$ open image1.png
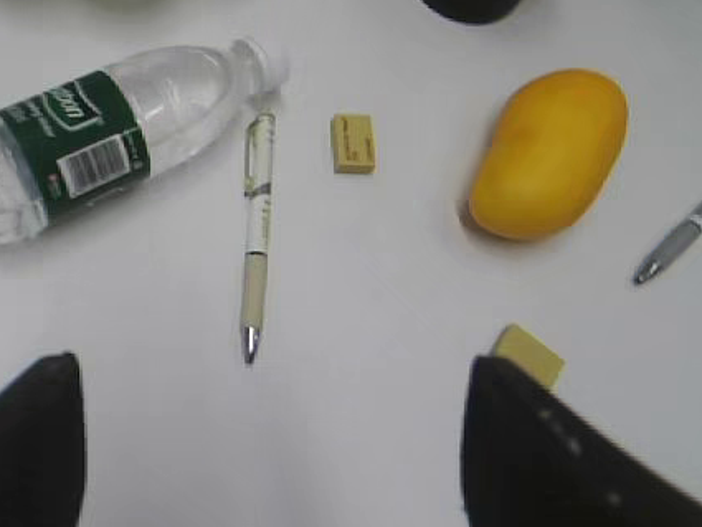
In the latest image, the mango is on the right.
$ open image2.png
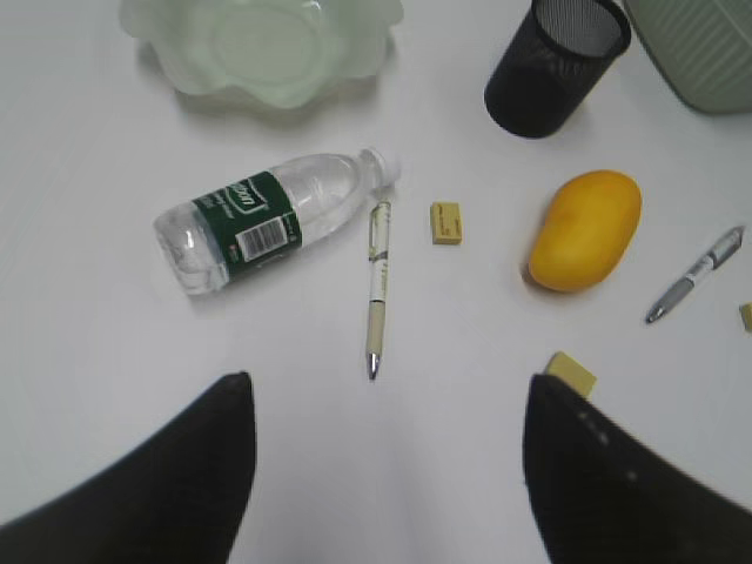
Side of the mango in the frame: right.
